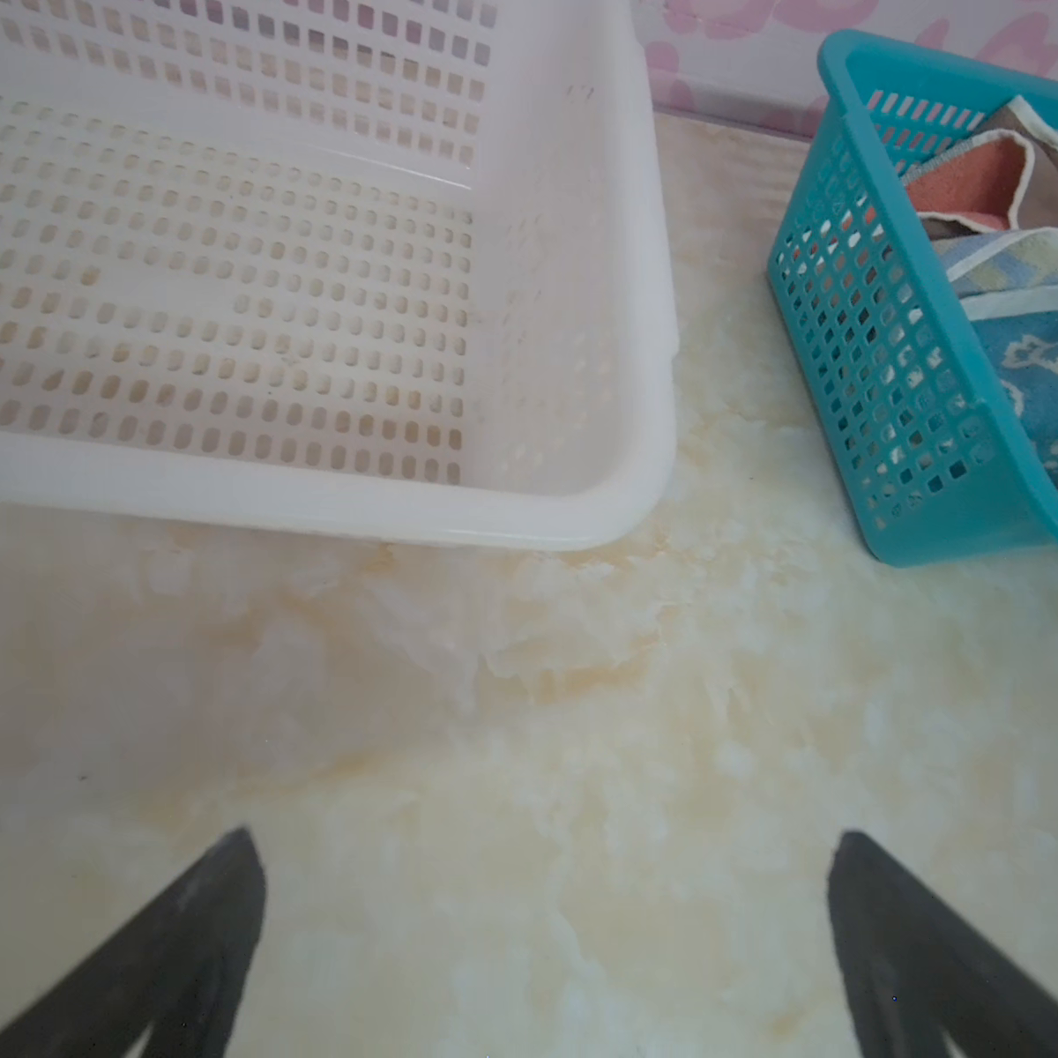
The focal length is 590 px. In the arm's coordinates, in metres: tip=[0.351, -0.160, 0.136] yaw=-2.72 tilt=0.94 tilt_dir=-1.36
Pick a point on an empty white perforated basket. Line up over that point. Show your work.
Empty white perforated basket: at (264, 495)
Spot straight below the gripper: (433, 848)
Offset right in the image: about -0.054 m
Offset up in the image: about 0.068 m
Image right, in the arm's axes = (cos(yaw), sin(yaw)) = (cos(-2.72), sin(-2.72)) = (-0.912, -0.409)
Image up, in the arm's axes = (-sin(yaw), cos(yaw)) = (0.409, -0.912)
Move = offset right * image right + offset up * image up = -0.054 * (-0.912, -0.409) + 0.068 * (0.409, -0.912) = (0.077, -0.040) m
Target = tip + move = (0.351, -0.160) + (0.077, -0.040) = (0.428, -0.200) m
Length of the move = sqrt(0.077^2 + (-0.040)^2) = 0.087 m
Lined up before moving (within 0.02 m)? 0.087 >= 0.02, so no
